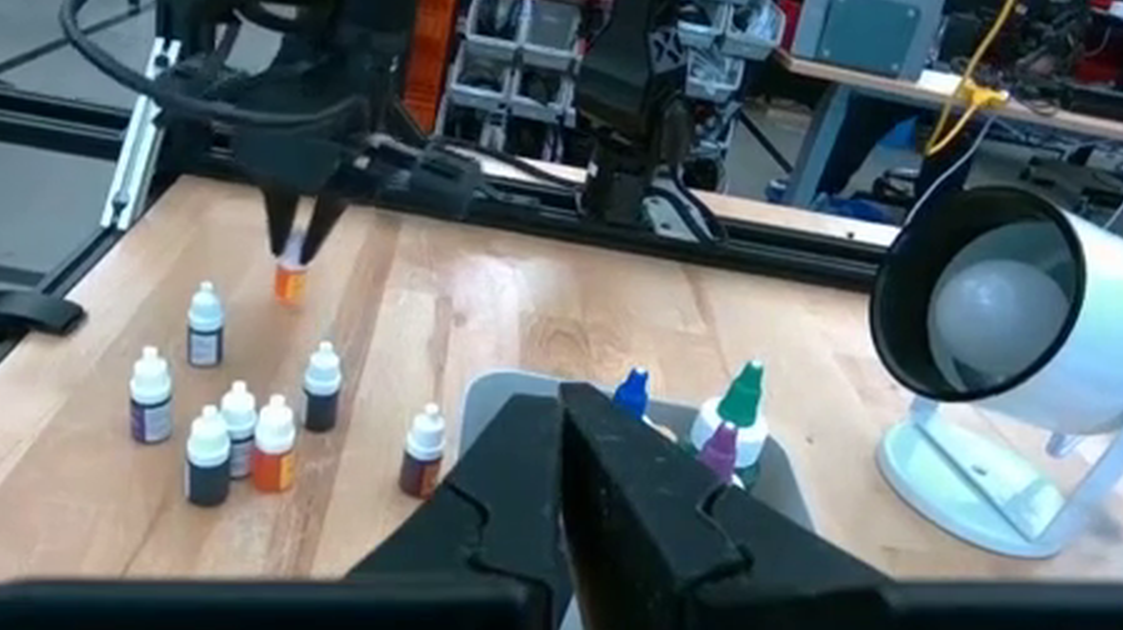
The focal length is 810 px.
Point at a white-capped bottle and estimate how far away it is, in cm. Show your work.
Position in the image: (206, 316)
Opposite edges: (206, 283), (206, 366)
Span in pixels = 366 - 283 = 83 px
Actual span ≈ 4.6 cm
Distance from the camera = focal length * actual span / span in pixels = 810 * 4.6 / 83 = 44.9 cm
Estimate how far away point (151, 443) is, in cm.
38.9
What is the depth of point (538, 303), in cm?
57.8
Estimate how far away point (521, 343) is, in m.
0.527
